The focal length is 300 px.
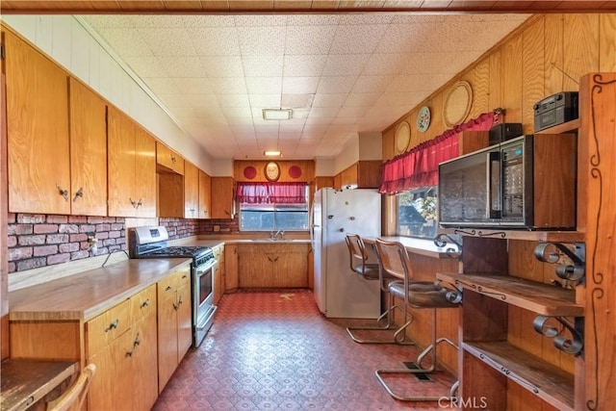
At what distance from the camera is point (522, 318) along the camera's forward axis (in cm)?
175

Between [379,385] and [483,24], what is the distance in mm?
2583

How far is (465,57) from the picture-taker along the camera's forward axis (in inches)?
85.9

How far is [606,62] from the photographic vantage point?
4.42 feet

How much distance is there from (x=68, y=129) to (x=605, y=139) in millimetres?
2448

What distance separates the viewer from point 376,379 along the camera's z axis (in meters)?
2.41

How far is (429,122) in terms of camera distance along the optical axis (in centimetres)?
294

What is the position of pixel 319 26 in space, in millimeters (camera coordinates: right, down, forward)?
(68, -1097, 1842)

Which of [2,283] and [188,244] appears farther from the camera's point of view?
[188,244]

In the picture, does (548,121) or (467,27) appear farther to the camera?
(467,27)

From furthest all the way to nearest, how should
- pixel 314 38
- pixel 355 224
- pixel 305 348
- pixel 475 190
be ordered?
pixel 355 224 > pixel 305 348 > pixel 314 38 > pixel 475 190

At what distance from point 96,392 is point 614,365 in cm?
208

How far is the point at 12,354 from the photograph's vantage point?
125 cm

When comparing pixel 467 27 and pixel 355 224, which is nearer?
pixel 467 27

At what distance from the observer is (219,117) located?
3.49 m

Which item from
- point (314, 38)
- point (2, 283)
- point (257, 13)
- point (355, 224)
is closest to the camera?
point (257, 13)

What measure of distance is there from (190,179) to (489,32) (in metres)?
3.63

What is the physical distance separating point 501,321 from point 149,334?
86.3 inches

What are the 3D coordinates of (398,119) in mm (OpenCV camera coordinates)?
(1087, -1024, 3594)

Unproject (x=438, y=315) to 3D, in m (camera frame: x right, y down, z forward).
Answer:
(1.17, 0.99, 2.70)

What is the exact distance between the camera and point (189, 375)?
245cm

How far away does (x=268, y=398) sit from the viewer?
2.15 metres

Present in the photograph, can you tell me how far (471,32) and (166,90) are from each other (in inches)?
96.9
